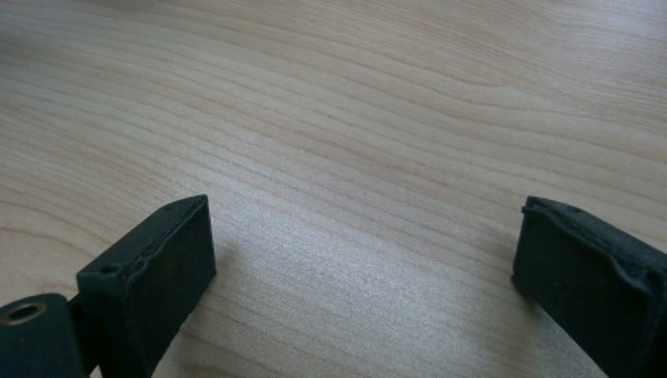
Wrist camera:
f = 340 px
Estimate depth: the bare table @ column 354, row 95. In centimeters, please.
Roughly 12.8 cm from the viewpoint.
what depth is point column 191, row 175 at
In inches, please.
Roughly 4.5 in.
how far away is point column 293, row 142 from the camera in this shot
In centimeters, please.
Roughly 11.9 cm from the viewpoint.
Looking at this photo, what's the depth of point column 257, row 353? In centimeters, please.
The depth is 8.9 cm.
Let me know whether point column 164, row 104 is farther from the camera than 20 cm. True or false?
False
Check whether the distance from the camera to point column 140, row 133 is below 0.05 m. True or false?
False
